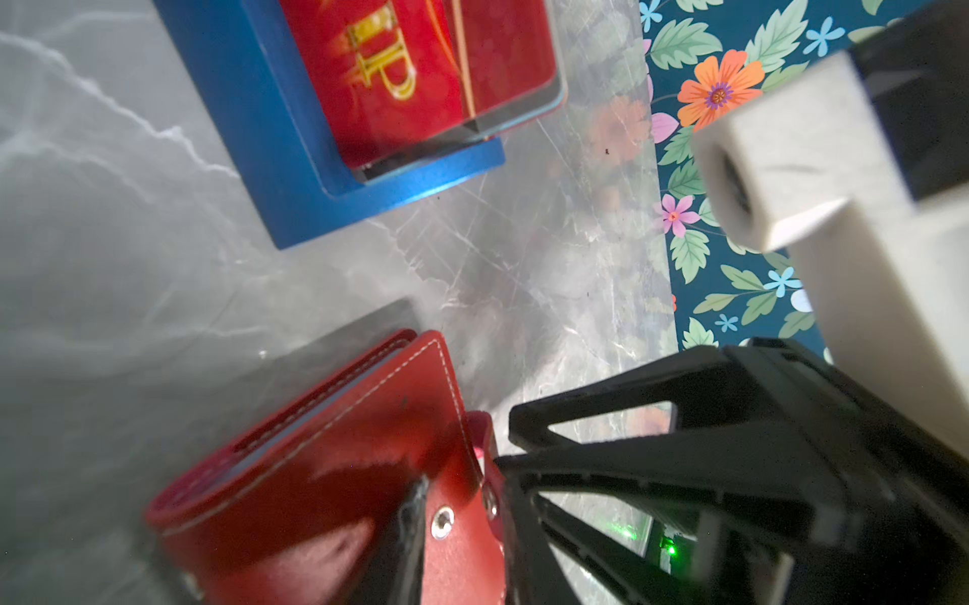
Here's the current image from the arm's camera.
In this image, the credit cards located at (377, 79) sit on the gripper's left.
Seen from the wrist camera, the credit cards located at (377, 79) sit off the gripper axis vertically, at 10 centimeters up.
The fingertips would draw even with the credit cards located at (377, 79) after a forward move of 2 centimeters.
